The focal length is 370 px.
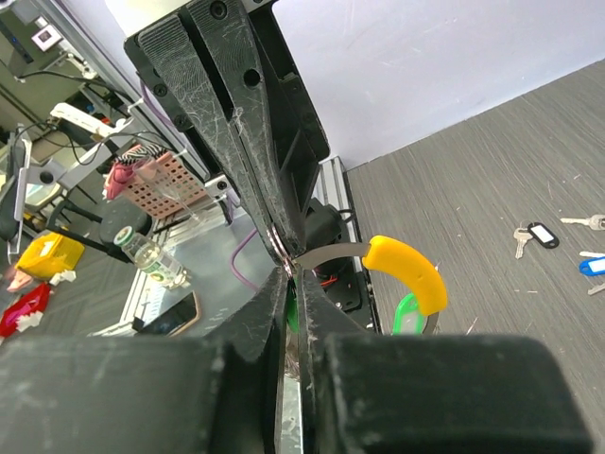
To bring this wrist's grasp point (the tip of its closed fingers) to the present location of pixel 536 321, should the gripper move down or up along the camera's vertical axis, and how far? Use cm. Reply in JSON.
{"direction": "down", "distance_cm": 9.0}

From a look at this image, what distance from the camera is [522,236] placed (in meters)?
0.517

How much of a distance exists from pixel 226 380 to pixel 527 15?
0.853 meters

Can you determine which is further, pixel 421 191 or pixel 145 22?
pixel 421 191

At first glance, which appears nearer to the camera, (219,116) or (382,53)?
(219,116)

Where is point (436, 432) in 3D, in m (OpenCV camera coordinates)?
(0.011, 0.016, 0.030)

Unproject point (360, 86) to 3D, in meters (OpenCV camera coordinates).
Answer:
(0.128, -0.293, 0.749)

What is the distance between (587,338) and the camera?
1.332 ft

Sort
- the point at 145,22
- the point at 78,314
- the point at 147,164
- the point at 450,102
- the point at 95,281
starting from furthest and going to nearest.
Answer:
the point at 95,281 → the point at 78,314 → the point at 147,164 → the point at 450,102 → the point at 145,22

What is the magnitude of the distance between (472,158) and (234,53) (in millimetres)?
605

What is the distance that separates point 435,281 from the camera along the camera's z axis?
0.188 meters

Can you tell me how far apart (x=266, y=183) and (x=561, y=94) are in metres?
0.730

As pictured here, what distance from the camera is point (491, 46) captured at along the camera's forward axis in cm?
69.8

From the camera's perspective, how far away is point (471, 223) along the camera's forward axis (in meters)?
0.574

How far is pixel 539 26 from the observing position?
676mm

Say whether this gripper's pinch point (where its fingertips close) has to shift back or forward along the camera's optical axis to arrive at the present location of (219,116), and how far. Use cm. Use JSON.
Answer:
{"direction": "forward", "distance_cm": 2.1}

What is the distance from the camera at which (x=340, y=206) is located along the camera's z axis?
746 mm

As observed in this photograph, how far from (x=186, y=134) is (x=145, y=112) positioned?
622 mm

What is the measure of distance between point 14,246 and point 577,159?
85.9 cm

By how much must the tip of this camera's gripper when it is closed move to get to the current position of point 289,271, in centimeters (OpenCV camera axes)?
(-0.1, -0.1, 0.1)

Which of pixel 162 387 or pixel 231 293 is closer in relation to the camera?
pixel 162 387

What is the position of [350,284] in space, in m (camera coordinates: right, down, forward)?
(0.086, 0.086, 0.603)

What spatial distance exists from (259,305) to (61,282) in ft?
11.624

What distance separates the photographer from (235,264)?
79.4 cm

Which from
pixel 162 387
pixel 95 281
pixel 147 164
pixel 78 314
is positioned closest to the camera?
pixel 162 387

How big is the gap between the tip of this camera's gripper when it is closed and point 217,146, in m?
0.069

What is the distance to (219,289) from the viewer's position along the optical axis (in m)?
0.764
